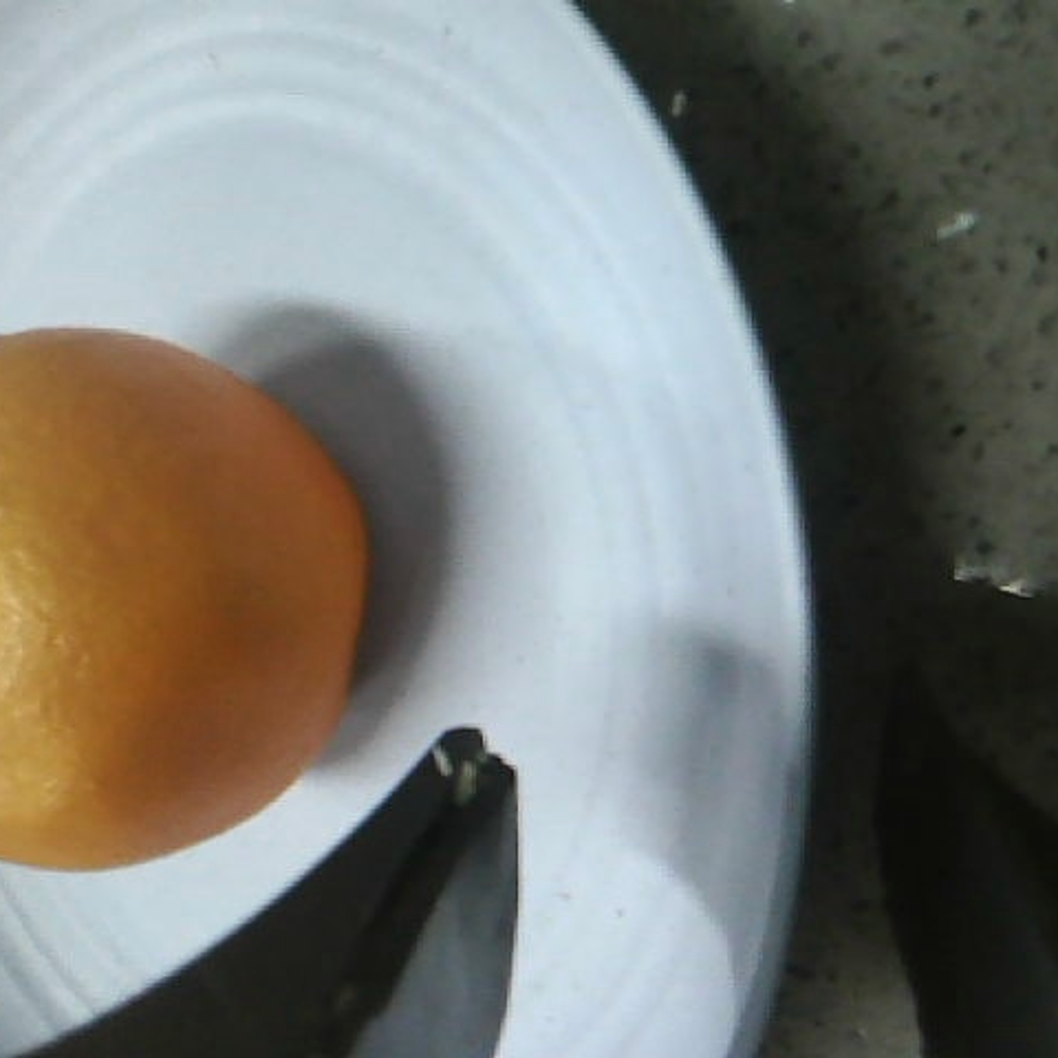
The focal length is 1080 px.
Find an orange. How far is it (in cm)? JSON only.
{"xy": [168, 534], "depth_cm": 12.7}
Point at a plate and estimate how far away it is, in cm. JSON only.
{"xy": [417, 210], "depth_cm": 16.1}
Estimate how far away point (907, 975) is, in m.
0.096
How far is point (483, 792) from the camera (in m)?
0.098
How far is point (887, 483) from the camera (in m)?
0.139
